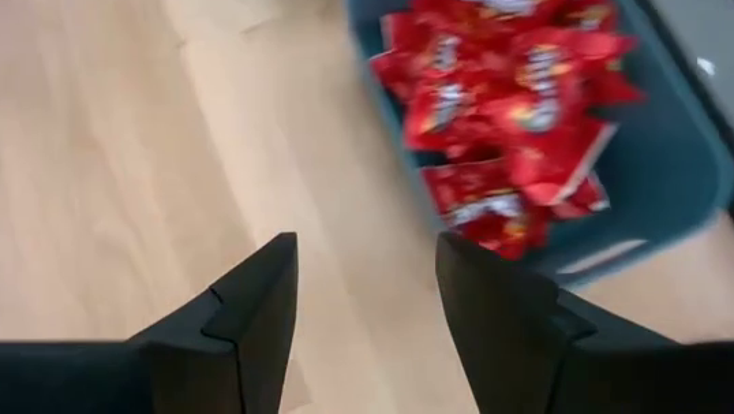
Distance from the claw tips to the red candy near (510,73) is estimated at 19.1 centimetres.
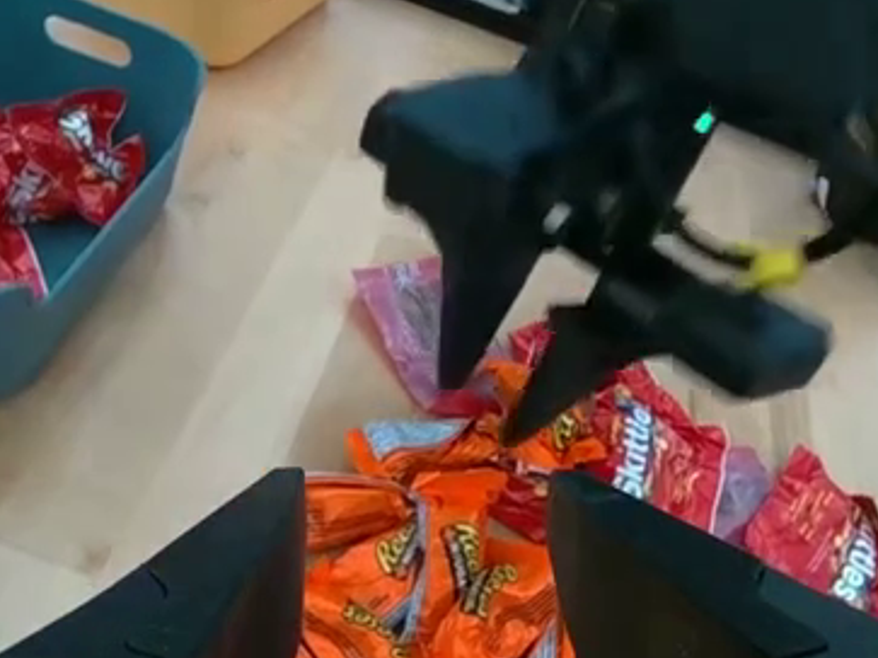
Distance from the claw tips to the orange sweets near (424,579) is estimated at 19.2 centimetres.
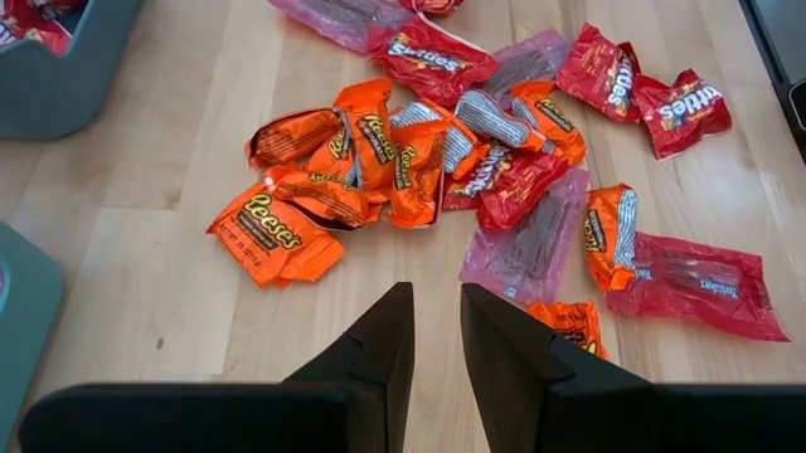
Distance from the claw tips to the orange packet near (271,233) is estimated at 16.3 centimetres.
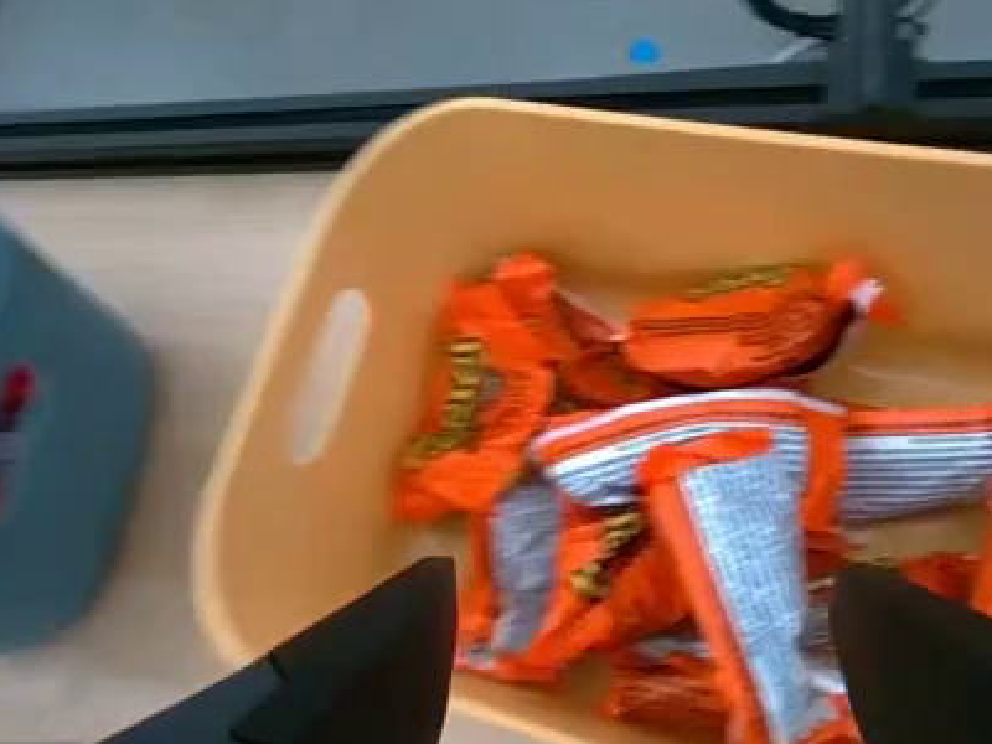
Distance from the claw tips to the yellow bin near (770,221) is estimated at 11.9 centimetres.
